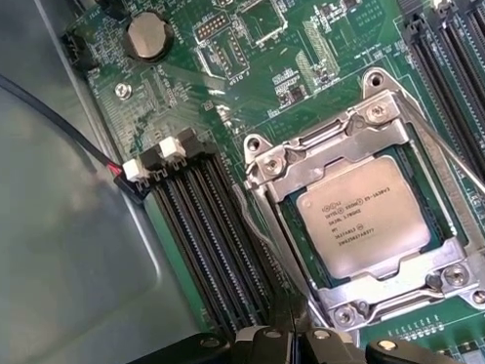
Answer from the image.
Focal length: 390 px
1. If one person said the coin battery at 147,35 is left of the cpu and another said the cpu is left of the coin battery at 147,35, which claim would be wrong, the first claim or the second claim?
the second claim
2. Suppose you tipped the photo onto its side so its top edge faced right. Which of the coin battery at 147,35 or the cpu would sit nearer the right edge?
the coin battery
3. For a person facing the camera, which one is on their left, the coin battery at 147,35 or the cpu?
the cpu
